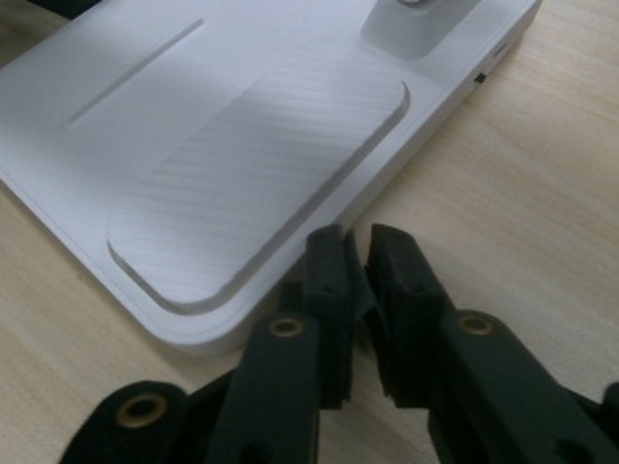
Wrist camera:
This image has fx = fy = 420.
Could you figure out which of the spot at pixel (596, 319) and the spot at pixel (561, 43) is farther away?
The spot at pixel (561, 43).

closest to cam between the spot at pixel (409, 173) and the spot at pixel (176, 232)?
The spot at pixel (176, 232).

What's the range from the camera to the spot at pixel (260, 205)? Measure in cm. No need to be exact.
10 cm.

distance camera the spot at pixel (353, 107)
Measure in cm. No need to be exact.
12 cm.

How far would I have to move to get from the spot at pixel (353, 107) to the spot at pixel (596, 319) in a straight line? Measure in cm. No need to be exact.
9 cm.

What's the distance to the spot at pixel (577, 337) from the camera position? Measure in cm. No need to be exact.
11 cm.

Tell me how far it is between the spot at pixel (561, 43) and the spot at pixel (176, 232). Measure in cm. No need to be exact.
15 cm.

